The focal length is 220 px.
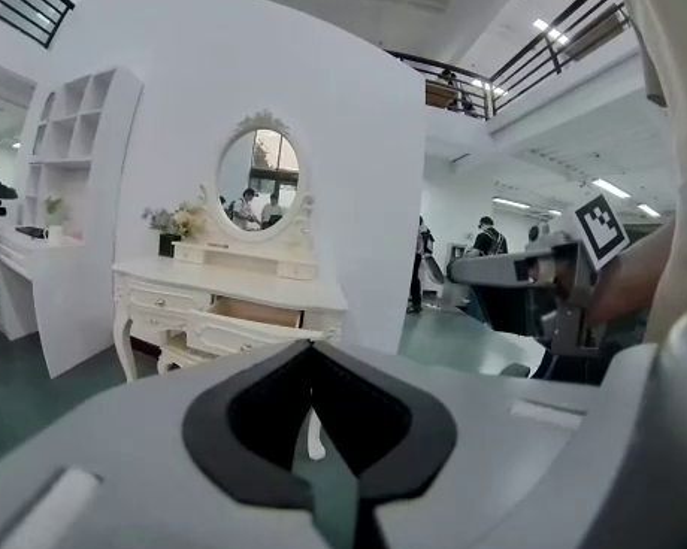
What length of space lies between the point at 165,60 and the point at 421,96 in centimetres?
183.0

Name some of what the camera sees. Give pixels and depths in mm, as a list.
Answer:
- table (230, 291): 770 mm
- drawer (239, 330): 607 mm

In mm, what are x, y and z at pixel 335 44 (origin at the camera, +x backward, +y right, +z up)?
(-967, -1, 1429)

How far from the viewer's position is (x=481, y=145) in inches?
113.26

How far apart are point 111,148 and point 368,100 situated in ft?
5.492

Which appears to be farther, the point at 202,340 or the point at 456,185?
the point at 456,185

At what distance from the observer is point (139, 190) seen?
3.372 ft

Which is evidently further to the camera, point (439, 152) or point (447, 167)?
point (447, 167)

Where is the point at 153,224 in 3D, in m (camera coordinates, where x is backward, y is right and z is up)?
(-0.983, -1.070, 0.246)

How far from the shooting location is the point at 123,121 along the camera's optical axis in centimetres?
83.2

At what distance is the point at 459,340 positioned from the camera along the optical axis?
2.771m

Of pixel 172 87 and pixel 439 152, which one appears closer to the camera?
pixel 172 87

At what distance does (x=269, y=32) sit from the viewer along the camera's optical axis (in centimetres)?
88.9

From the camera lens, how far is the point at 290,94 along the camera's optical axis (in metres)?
1.012

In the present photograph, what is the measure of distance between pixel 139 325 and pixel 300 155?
1146 mm

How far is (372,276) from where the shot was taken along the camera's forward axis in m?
1.292

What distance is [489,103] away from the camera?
108.48 inches

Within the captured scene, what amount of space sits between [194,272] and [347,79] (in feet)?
4.473
